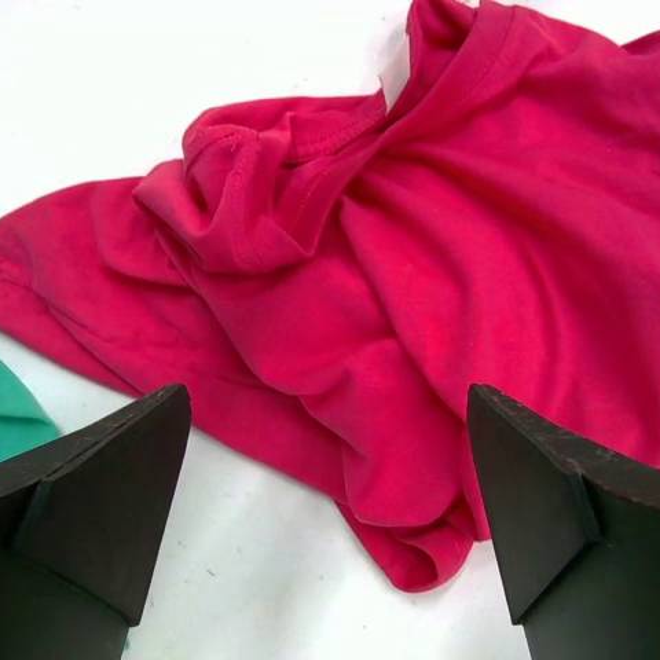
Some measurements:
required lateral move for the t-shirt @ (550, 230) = Right.
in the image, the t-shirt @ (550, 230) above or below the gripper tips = Above.
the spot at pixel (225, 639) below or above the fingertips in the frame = Below.
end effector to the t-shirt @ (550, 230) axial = 0.104 metres.
